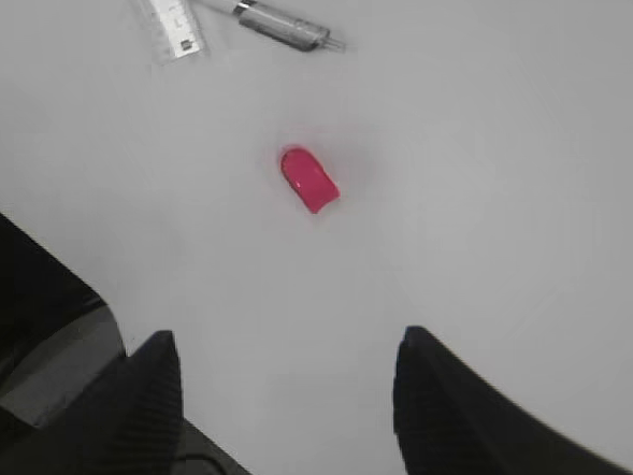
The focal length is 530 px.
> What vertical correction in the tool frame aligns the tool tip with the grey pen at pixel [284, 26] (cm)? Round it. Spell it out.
up six centimetres
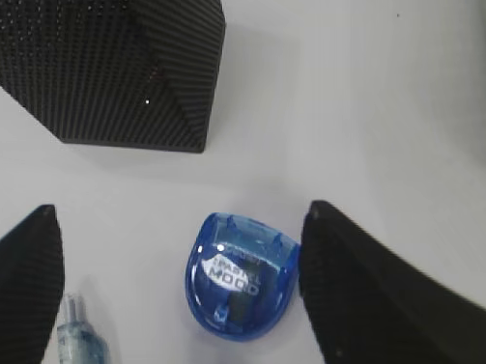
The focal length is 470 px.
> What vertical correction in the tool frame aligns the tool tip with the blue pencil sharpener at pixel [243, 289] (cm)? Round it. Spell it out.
down five centimetres
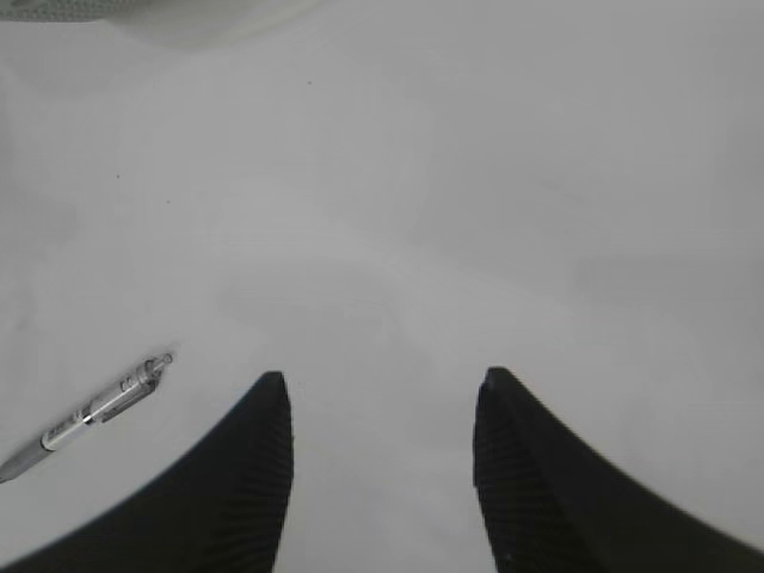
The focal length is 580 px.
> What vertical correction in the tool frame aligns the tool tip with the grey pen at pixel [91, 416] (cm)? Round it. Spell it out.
down fourteen centimetres
